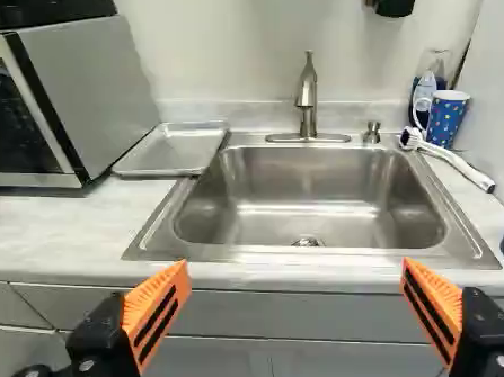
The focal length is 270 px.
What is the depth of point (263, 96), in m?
0.861
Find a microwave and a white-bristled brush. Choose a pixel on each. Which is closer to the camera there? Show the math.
Microwave: at (42, 106), depth: about 47.8 cm
White-bristled brush: at (410, 140), depth: about 73.0 cm
Comparison: 47.8 < 73.0
Closer: microwave
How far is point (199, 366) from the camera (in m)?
0.642
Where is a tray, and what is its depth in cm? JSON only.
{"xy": [177, 149], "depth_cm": 77.1}
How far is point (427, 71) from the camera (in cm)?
73.1
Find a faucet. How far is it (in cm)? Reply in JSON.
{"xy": [308, 136], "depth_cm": 79.8}
